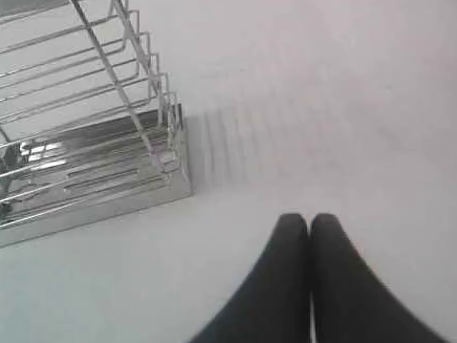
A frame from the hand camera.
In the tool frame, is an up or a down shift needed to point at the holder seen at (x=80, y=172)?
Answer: down
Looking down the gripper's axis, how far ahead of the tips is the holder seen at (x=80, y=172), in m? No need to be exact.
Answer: 0.27 meters
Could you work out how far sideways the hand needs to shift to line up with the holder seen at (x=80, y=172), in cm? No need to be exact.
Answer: left 17 centimeters
